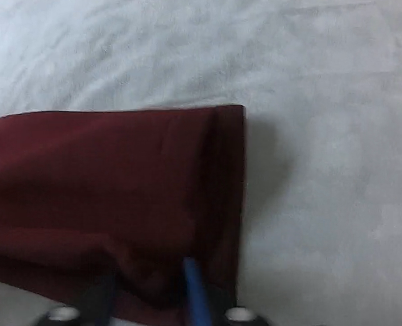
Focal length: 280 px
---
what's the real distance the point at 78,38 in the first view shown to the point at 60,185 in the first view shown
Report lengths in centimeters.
21.7 cm.
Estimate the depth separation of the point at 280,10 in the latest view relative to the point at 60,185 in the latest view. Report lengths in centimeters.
6.7 cm.
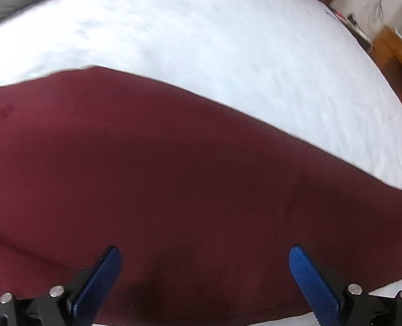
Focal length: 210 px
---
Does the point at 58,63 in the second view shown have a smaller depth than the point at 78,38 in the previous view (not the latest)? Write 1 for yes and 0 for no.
1
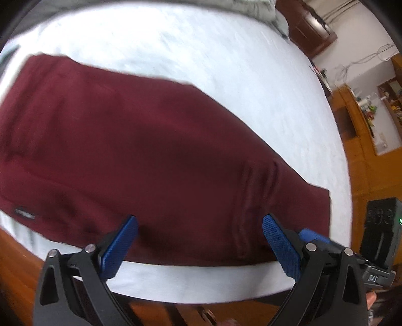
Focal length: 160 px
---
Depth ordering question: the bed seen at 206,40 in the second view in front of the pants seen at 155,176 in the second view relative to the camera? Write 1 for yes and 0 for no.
0
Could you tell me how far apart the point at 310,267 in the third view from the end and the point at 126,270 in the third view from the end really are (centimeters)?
9.4 cm.
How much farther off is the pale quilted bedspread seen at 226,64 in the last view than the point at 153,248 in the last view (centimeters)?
17.0 cm.
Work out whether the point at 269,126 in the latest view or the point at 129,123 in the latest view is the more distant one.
The point at 269,126 in the latest view.
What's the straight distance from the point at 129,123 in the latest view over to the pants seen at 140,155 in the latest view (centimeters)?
3.7 cm.
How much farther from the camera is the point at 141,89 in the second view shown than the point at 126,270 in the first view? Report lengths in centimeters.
7.6 cm.
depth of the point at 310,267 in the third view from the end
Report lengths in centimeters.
12.7 cm.
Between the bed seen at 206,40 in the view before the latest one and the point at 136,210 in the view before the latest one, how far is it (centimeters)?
29.3 cm.
